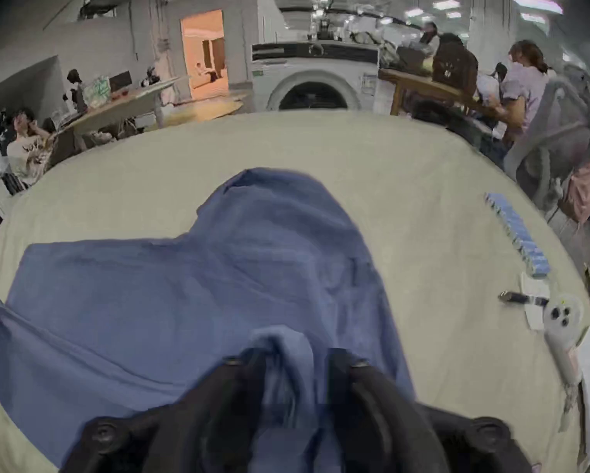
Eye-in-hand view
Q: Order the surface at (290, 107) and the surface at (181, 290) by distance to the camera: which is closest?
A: The surface at (181, 290)
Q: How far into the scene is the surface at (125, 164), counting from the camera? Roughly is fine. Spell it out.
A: Four hundred sixty-four millimetres
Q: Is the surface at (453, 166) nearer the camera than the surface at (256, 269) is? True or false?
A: False
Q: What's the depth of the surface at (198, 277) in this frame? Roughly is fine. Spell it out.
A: Two hundred twenty-seven millimetres
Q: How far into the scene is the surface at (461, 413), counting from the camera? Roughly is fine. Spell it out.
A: One hundred six millimetres
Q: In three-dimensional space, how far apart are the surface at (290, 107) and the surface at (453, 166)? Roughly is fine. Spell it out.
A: Eight hundred thirty-four millimetres
